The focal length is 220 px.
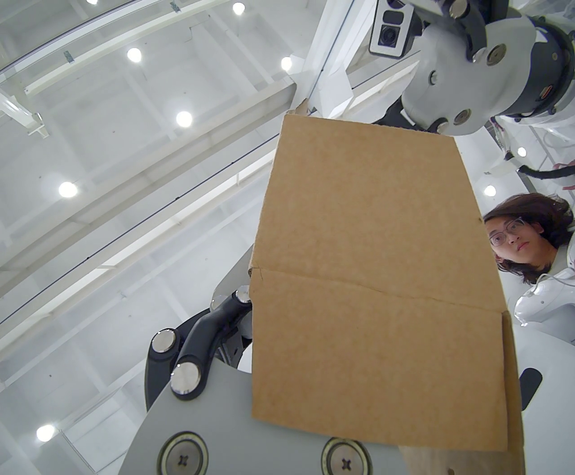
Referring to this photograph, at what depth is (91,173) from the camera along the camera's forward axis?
11.181 ft

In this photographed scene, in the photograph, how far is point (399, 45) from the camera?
0.166 m

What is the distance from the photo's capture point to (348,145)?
85 mm

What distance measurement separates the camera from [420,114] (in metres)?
0.132

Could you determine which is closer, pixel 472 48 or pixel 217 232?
pixel 472 48

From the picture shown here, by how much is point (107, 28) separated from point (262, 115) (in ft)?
8.467

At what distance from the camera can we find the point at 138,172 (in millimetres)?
3405

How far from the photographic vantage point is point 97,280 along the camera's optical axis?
149.68 inches

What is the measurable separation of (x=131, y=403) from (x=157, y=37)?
6.236 meters

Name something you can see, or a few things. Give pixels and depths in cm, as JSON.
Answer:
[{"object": "carton", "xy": [373, 270], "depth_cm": 6.1}]

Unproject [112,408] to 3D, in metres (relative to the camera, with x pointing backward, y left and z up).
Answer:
(-3.535, 2.740, -3.004)

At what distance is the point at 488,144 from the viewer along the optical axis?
353.3 cm

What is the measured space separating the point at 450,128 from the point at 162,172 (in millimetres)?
4198

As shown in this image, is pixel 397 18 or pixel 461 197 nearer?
pixel 461 197

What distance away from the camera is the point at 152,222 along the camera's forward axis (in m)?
3.566

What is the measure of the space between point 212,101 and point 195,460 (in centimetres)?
451.5

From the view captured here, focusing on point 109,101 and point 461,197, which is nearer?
point 461,197

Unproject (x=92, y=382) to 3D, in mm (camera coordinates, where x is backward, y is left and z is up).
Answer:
(-3546, 3067, -2550)
